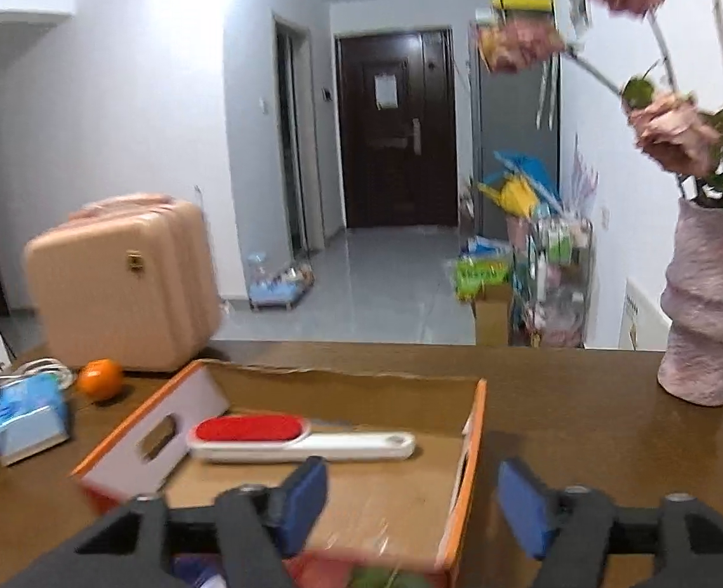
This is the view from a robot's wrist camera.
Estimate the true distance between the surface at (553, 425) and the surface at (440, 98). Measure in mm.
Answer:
The distance is about 4534mm.
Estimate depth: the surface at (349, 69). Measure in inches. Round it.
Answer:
Maybe 179in.
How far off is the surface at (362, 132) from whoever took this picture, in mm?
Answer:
Close to 4744mm.
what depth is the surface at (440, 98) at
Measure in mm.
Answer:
It's about 4430mm away.
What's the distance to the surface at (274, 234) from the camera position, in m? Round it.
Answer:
Roughly 3.55m from the viewpoint.
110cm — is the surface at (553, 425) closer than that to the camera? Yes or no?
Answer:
Yes.
